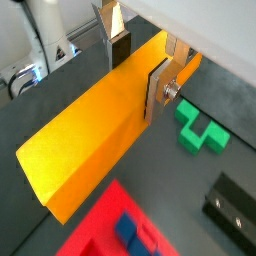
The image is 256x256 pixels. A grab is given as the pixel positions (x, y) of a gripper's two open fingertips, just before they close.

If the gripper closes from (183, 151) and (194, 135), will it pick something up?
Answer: Yes

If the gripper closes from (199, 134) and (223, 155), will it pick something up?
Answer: Yes

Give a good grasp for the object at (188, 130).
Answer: [[198, 132], [224, 156]]

